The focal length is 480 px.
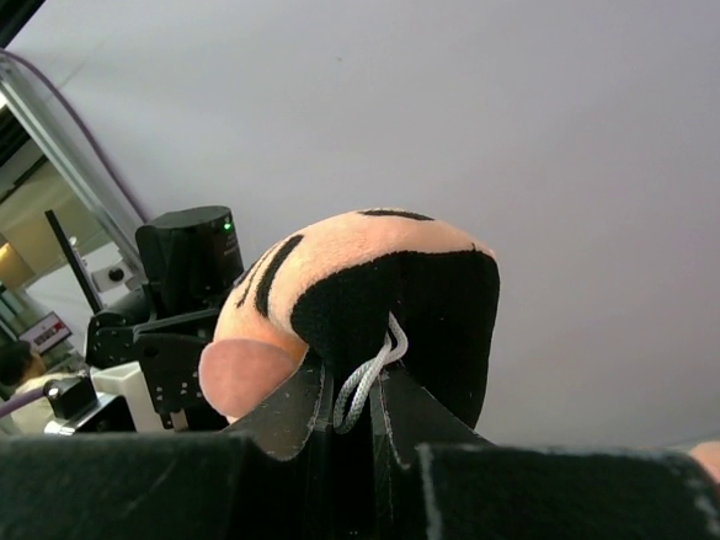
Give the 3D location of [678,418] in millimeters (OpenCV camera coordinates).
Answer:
(439, 205, 648)

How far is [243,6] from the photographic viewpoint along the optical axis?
0.590 m

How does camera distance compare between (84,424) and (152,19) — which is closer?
(84,424)

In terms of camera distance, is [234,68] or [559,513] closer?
[559,513]

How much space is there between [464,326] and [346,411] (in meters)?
0.060

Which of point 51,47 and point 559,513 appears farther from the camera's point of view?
point 51,47

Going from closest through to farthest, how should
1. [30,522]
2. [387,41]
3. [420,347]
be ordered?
1. [30,522]
2. [420,347]
3. [387,41]

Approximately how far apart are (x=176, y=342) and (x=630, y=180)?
0.519 m

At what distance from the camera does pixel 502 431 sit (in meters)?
0.746

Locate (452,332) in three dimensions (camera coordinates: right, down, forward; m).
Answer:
(0.026, 0.018, 0.134)

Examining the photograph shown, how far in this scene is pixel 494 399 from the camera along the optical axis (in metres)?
0.725

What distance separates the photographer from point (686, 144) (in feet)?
1.694

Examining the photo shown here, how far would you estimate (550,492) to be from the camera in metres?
0.032

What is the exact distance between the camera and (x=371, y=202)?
64.9 centimetres

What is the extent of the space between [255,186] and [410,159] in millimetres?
228

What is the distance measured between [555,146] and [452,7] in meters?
0.194

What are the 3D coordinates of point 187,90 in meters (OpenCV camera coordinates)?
(-0.234, -0.244, 0.658)

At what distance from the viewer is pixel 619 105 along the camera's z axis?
20.43 inches

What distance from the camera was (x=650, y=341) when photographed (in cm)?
61.9

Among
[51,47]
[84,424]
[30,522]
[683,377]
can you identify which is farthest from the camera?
[51,47]

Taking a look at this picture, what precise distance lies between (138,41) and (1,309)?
15.417 ft

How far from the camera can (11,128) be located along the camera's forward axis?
167.37 inches

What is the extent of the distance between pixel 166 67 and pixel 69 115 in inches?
7.58
